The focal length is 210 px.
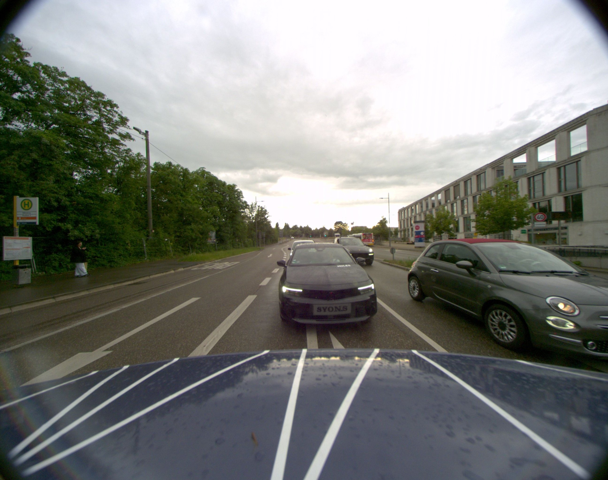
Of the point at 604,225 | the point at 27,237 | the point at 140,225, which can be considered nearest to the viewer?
the point at 27,237

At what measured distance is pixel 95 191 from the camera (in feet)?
40.8

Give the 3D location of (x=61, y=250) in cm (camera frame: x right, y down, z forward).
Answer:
(-1335, 43, 1170)

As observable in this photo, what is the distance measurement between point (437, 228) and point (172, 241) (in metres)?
29.1

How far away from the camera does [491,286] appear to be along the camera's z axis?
3.18 metres

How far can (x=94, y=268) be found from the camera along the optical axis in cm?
1304

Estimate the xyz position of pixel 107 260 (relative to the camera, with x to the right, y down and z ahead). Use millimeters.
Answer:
(-12945, 1185, 14001)

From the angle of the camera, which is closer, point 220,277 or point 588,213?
point 220,277

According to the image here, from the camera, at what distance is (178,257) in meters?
21.6

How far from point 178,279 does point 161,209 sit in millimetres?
17817

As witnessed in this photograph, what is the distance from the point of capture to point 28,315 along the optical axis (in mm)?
5787

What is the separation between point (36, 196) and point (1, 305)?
6.25 meters

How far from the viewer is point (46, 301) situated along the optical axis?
649 cm

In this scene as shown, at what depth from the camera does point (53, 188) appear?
9530 mm

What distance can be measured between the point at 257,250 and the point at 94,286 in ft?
86.9

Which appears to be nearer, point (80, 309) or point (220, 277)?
point (80, 309)

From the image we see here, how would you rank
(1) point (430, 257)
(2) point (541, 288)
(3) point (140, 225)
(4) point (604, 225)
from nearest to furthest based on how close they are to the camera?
(2) point (541, 288)
(1) point (430, 257)
(3) point (140, 225)
(4) point (604, 225)

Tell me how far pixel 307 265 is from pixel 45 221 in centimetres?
1224

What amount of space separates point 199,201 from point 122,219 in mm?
15865

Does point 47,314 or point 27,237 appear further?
point 27,237

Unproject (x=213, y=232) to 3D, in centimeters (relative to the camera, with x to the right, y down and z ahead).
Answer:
(-1182, -123, 2743)

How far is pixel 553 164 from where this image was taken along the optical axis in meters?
27.9

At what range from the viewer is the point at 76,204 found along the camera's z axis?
11396 mm
